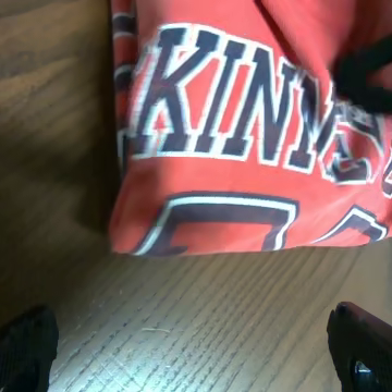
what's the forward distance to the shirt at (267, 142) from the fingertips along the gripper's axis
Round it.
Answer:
0.06 m
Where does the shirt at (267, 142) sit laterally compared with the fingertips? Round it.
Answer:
right by 0.03 m
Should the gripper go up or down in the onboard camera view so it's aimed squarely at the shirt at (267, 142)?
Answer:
up
